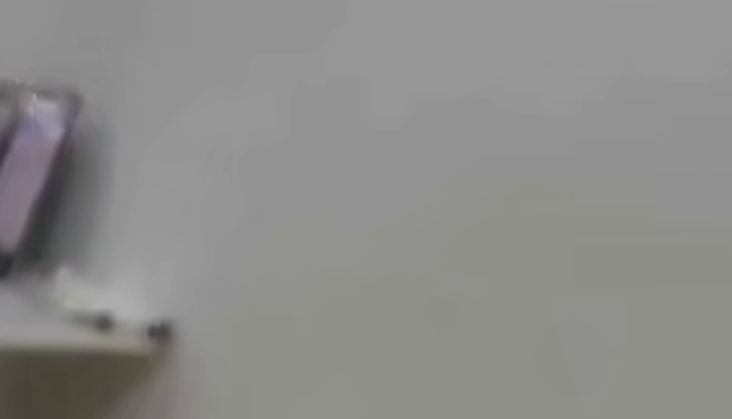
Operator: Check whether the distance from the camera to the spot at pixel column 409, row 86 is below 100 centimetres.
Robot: yep
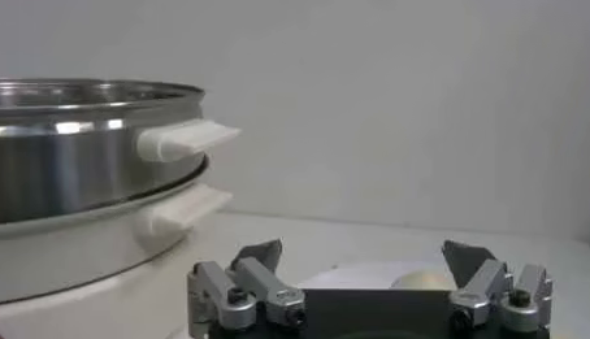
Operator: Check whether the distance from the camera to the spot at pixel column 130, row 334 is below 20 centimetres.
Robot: nope
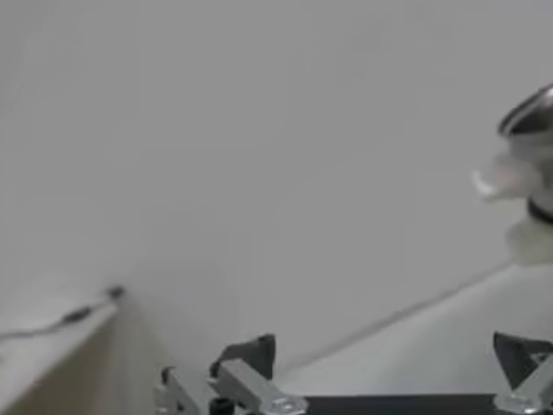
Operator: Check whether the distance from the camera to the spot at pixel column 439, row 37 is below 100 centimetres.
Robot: yep
